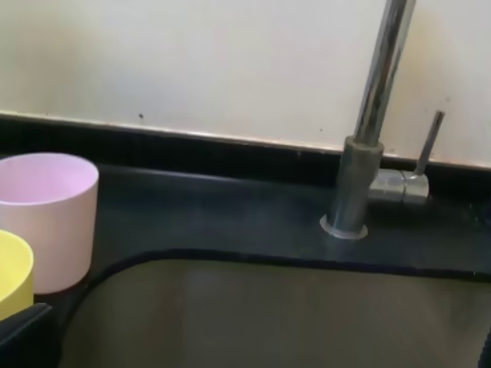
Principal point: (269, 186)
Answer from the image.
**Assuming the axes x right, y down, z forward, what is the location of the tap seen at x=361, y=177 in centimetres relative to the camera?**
8.2, -0.8, 39.0

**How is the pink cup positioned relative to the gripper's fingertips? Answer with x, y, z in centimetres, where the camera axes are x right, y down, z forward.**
-17.2, -3.2, 22.0

